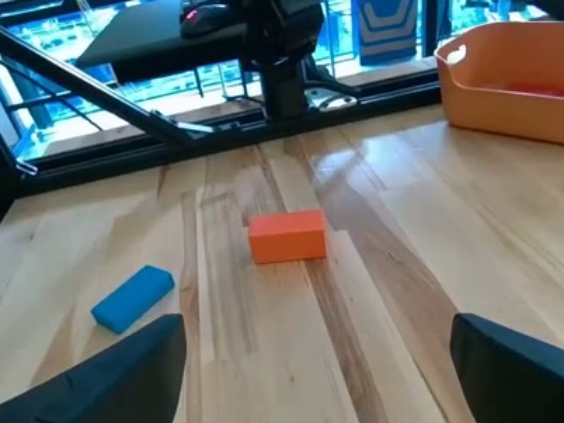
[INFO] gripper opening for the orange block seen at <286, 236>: 3.7 centimeters
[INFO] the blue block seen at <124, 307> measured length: 6.2 centimeters
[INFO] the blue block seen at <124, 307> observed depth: 34.2 centimeters
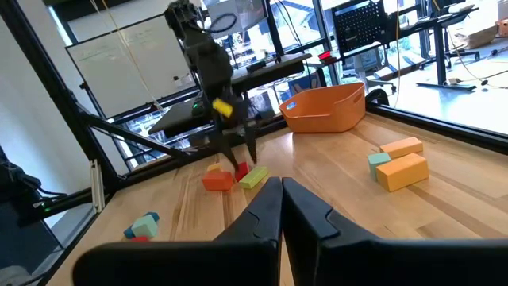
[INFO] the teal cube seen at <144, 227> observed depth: 44.3 centimeters
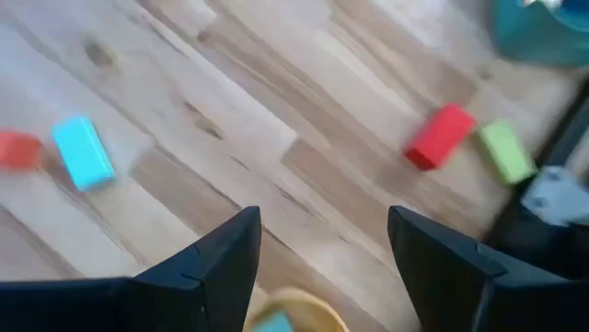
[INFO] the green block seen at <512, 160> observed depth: 28.8 centimeters
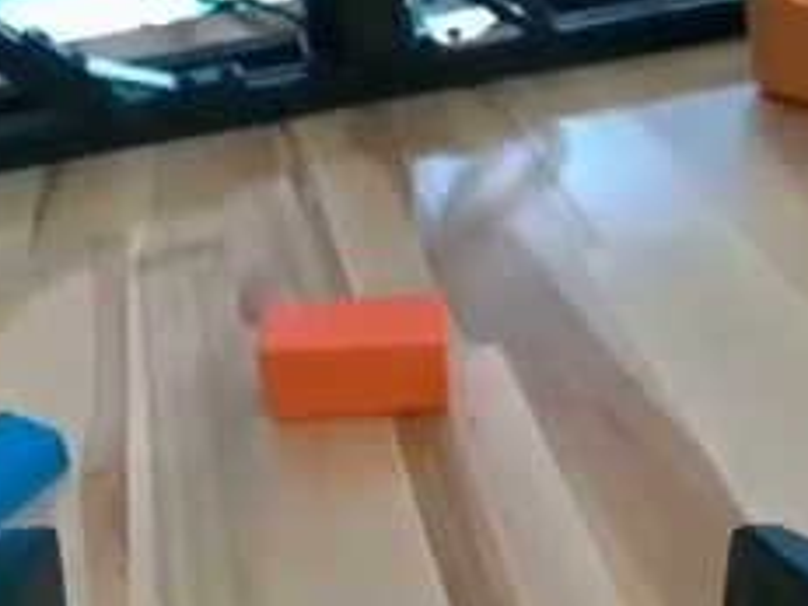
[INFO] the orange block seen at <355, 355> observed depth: 36.2 centimeters
